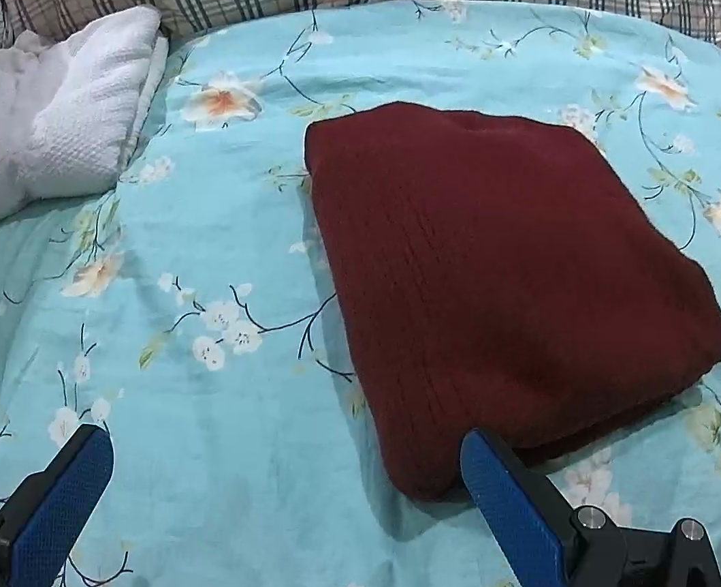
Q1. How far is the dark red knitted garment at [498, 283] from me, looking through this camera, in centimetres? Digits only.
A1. 20.6

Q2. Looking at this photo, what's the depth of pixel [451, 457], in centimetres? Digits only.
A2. 16.9

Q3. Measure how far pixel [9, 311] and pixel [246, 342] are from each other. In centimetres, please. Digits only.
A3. 24.1

